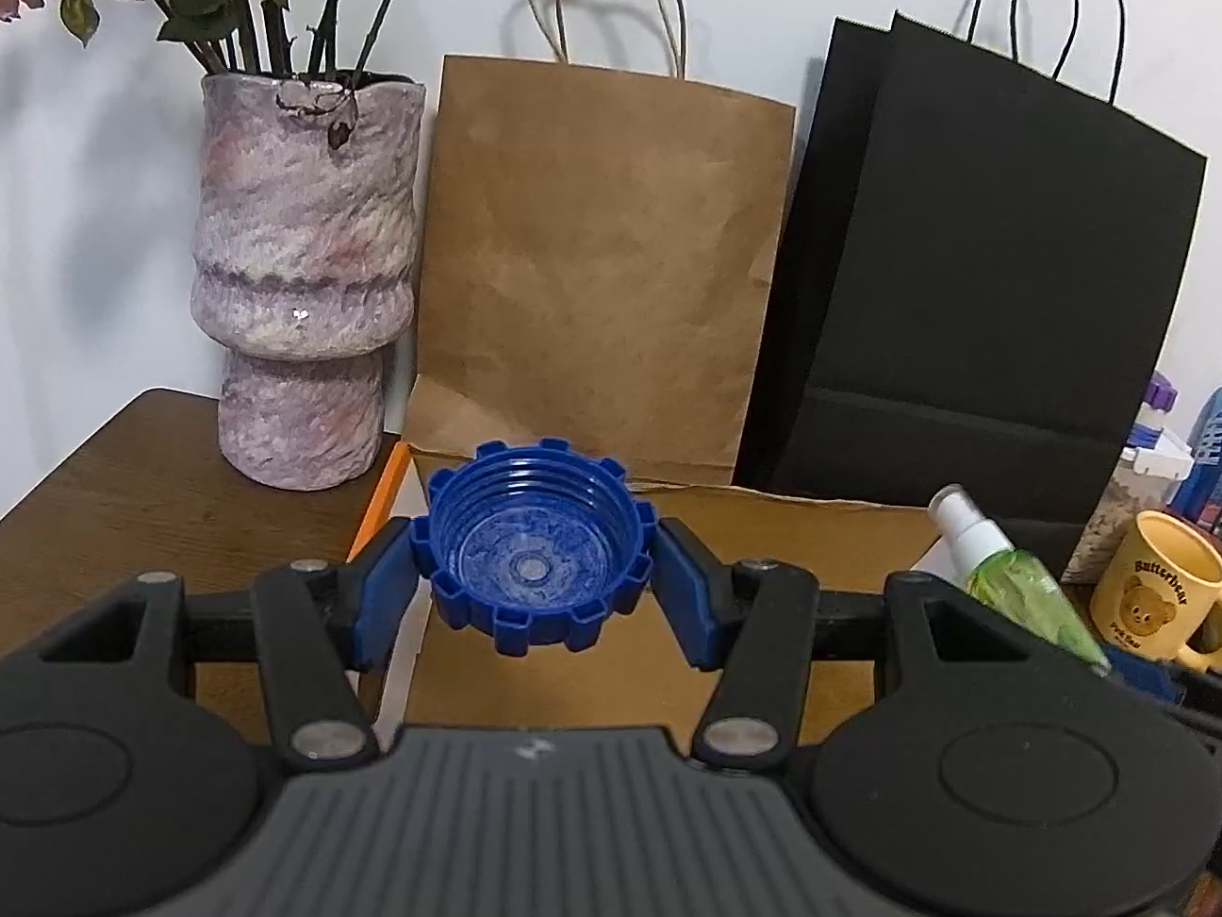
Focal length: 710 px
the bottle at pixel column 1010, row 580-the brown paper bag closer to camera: the bottle
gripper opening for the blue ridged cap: 0.048 m
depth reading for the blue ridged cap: 0.152 m
